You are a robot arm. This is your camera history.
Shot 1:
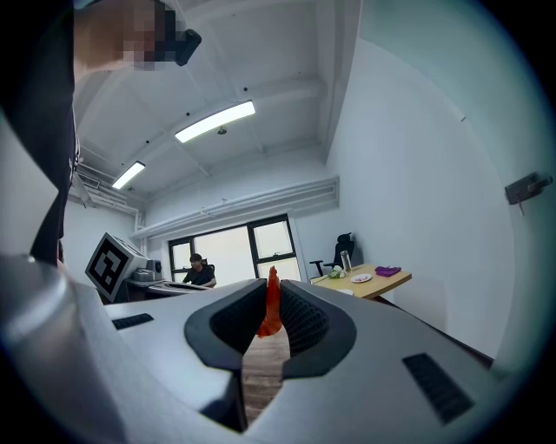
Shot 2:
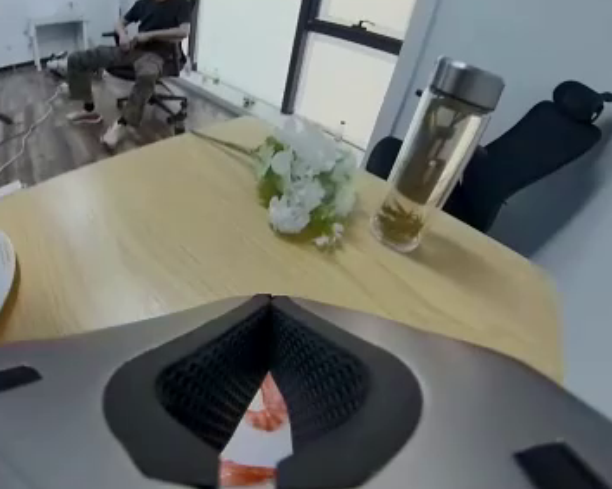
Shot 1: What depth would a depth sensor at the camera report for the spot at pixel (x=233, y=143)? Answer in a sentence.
The depth of the spot at pixel (x=233, y=143) is 252 cm.

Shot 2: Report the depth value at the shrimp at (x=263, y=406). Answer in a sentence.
By my estimate, the shrimp at (x=263, y=406) is 17 cm from the camera.

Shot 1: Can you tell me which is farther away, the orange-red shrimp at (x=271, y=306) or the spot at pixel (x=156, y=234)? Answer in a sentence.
Of the pair the orange-red shrimp at (x=271, y=306) and the spot at pixel (x=156, y=234), the one farther out is the spot at pixel (x=156, y=234).

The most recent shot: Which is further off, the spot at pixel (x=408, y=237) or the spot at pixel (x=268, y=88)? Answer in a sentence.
Between the spot at pixel (x=408, y=237) and the spot at pixel (x=268, y=88), the more distant from the lens is the spot at pixel (x=268, y=88).

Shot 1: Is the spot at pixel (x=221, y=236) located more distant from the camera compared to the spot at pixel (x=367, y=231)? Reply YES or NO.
YES

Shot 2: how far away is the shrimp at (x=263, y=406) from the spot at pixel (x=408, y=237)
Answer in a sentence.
In the real scene, the spot at pixel (x=408, y=237) and the shrimp at (x=263, y=406) are separated by 22 cm, point to point.

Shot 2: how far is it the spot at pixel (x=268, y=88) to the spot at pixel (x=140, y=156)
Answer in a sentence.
The Euclidean distance from the spot at pixel (x=268, y=88) to the spot at pixel (x=140, y=156) measures 232 cm.

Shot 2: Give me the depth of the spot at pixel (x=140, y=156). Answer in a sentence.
The spot at pixel (x=140, y=156) sits 32 cm from the camera.

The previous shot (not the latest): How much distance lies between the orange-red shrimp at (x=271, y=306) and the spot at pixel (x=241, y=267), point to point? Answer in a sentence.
A straight line from the orange-red shrimp at (x=271, y=306) to the spot at pixel (x=241, y=267) would be 308 cm long.

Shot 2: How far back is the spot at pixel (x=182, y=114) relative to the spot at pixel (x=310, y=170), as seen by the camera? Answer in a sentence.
The spot at pixel (x=182, y=114) is more remote from the camera than the spot at pixel (x=310, y=170) by 140 cm.

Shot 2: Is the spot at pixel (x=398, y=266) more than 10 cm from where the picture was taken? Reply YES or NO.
YES

